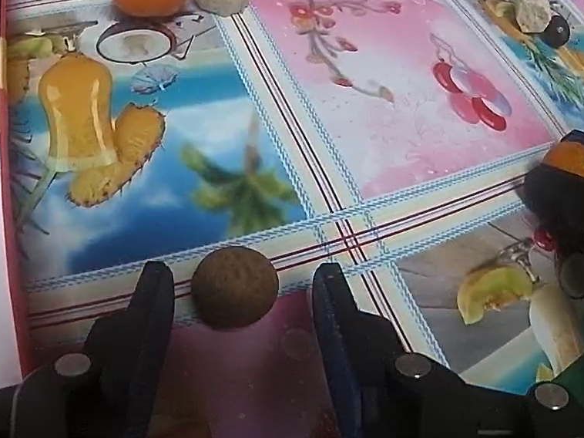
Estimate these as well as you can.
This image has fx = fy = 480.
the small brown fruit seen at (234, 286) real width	0.025 m
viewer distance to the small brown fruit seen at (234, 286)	0.123 m
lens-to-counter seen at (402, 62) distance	0.215 m
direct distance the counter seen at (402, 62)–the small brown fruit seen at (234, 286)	0.143 m
